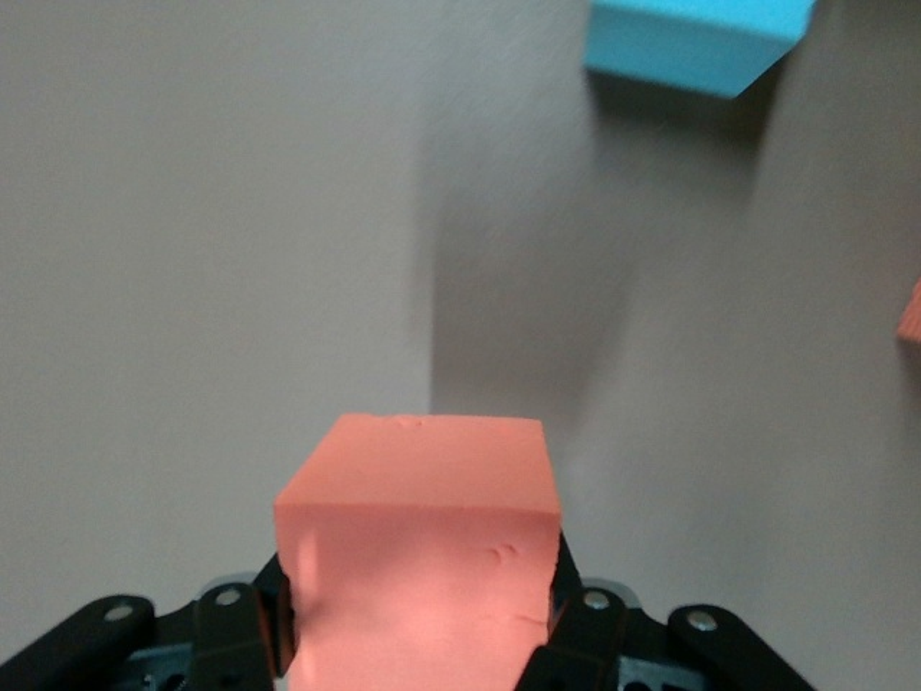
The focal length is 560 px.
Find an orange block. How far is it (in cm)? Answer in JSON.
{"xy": [418, 524], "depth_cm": 12.0}
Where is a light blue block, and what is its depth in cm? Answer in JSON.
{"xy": [711, 46], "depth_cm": 16.6}
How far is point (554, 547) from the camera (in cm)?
12.1
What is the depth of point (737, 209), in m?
0.211
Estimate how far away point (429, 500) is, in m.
0.122
